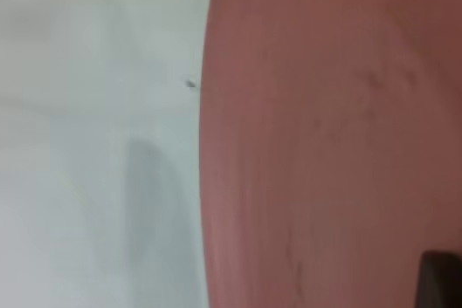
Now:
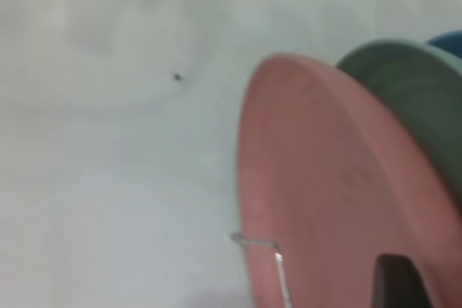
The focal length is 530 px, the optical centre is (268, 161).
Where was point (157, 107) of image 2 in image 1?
[173, 109]
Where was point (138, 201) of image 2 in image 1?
[163, 193]
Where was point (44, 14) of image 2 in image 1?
[65, 19]
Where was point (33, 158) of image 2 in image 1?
[65, 153]
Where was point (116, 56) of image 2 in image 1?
[133, 62]
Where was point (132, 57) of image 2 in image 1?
[147, 63]
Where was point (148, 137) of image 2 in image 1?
[167, 136]
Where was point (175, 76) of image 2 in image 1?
[186, 82]
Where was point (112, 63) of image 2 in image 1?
[130, 68]
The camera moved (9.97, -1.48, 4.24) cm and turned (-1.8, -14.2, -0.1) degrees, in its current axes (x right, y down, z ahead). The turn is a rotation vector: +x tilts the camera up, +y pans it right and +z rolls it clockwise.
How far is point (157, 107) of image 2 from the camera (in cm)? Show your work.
Match in image 1: (173, 109)
Lens distortion: small
Corrected for the turn = (173, 109) rotated by (1.8, 14.2, 0.1) degrees = (305, 93)
Parallax in x = 305 − 157 = 148 px
Pixels from centre = 305 − 268 = 37 px
Depth = (focal length × move right − pixels from centre × move ahead) ÷ parallax = (530 × 9.97 − 37 × 4.24) ÷ 148 = (5284.1 − 156.88) ÷ 148 = 5127.22 ÷ 148 = 34.6 cm
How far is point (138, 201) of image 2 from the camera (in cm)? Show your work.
Match in image 1: (163, 193)
Lens distortion: small
Corrected for the turn = (163, 193) rotated by (1.8, 14.2, 0.1) degrees = (296, 176)
Parallax in x = 296 − 138 = 158 px
Pixels from centre = 296 − 268 = 28 px
Depth = (focal length × move right − pixels from centre × move ahead) ÷ parallax = (530 × 9.97 − 28 × 4.24) ÷ 158 = (5284.1 − 118.72) ÷ 158 = 5165.38 ÷ 158 = 32.7 cm
